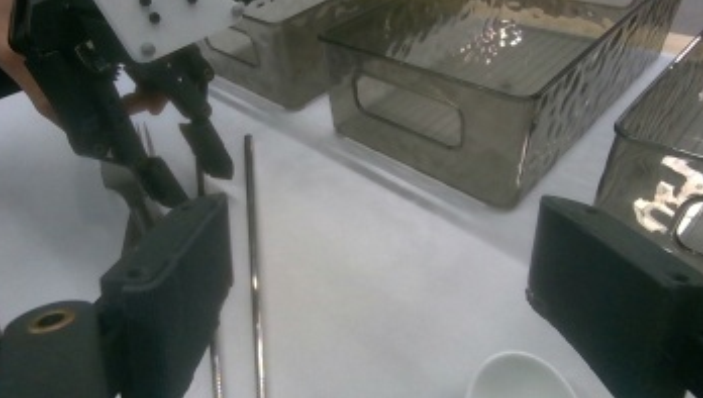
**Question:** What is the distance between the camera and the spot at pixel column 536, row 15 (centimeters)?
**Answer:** 43.7 cm from the camera.

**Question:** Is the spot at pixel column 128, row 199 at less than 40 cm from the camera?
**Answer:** Yes

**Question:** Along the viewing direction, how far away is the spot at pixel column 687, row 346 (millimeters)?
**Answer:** That's 67 mm.

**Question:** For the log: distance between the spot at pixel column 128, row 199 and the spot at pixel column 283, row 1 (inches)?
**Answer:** Straight line: 12.7 in.

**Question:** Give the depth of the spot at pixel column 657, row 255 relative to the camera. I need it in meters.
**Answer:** Around 0.073 m.

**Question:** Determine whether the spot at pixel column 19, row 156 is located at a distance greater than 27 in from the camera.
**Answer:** No

